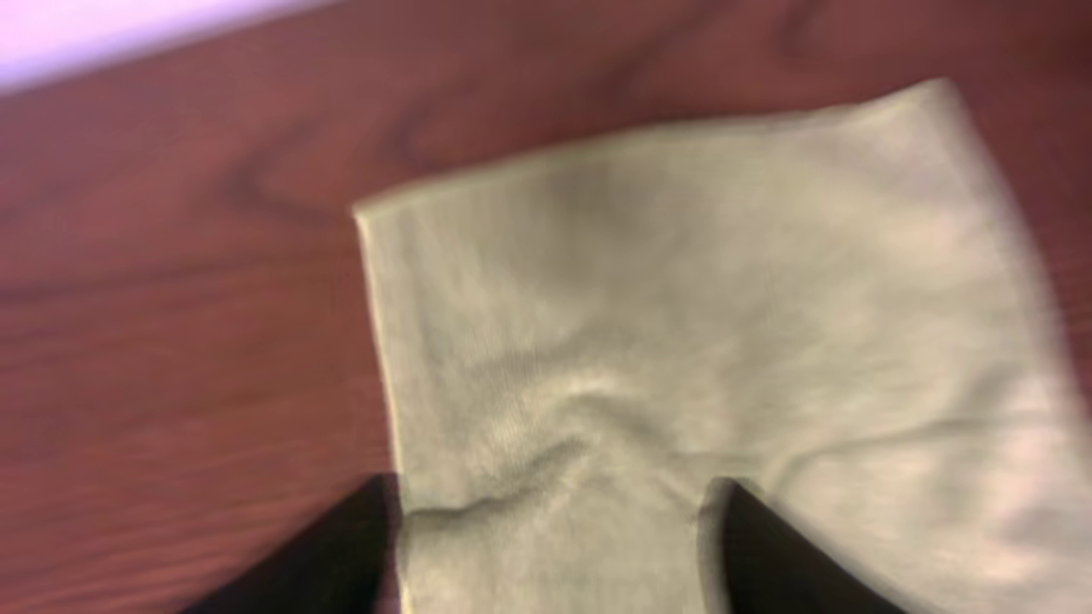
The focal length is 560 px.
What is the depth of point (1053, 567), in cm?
22.9
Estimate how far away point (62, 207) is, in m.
0.292
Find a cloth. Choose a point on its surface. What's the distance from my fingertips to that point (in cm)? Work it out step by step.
Where the fingertips would meet: pixel (544, 504), depth ≈ 9.5 cm
Cloth: pixel (695, 301), depth ≈ 25.8 cm
Ahead = object depth - fingertip depth = 25.8 - 9.5 = 16.3 cm
Right of the fingertips ≈ 6.8 cm
Down from the fingertips ≈ -3.7 cm
Distance = sqrt(ahead^2 + right^2 + down^2) = sqrt(16.3^2 + 6.8^2 + (-3.7)^2) = 18.0 cm
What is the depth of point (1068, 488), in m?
0.232
